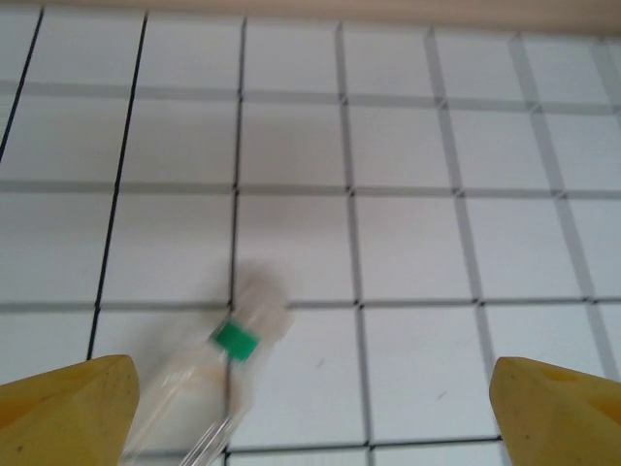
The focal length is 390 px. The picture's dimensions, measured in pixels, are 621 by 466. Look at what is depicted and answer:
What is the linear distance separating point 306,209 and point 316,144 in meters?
0.067

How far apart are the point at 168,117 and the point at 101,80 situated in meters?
0.078

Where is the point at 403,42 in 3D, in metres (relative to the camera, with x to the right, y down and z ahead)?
(0.102, -0.207, 0.410)

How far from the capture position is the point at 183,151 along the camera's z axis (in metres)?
0.340

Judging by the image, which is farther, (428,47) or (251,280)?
(428,47)

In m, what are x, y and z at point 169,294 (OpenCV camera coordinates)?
(-0.107, 0.046, 0.295)

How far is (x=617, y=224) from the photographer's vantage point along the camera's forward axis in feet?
1.155

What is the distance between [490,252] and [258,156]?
0.722ft

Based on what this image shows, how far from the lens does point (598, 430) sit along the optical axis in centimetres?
6.1

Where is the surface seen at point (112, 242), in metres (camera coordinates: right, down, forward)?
(-0.157, 0.006, 0.305)

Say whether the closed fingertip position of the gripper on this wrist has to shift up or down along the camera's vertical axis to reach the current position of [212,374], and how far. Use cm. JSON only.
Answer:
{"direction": "down", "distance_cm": 6.6}

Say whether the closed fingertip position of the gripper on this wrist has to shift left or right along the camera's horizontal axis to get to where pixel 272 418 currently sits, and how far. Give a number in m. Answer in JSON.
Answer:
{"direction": "left", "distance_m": 0.027}

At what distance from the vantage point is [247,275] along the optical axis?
1.002 ft

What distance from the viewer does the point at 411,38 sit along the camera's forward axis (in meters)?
0.413

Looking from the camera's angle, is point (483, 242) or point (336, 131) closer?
point (483, 242)

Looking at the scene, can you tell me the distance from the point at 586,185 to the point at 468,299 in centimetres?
17.6

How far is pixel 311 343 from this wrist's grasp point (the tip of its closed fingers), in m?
0.203

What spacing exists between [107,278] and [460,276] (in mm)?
284

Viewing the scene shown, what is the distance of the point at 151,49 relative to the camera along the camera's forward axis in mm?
377

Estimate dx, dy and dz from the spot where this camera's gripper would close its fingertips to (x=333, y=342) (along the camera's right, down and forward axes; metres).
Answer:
(0.017, 0.047, 0.199)

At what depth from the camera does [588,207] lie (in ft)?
1.169

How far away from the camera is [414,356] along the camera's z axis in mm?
294

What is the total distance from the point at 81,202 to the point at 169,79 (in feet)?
0.471

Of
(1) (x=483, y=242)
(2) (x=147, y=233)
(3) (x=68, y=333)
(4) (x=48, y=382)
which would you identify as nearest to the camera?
(4) (x=48, y=382)

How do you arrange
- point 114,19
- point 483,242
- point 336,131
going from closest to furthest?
1. point 483,242
2. point 336,131
3. point 114,19

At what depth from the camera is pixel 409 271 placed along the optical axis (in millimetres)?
318

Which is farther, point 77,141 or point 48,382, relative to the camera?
point 77,141
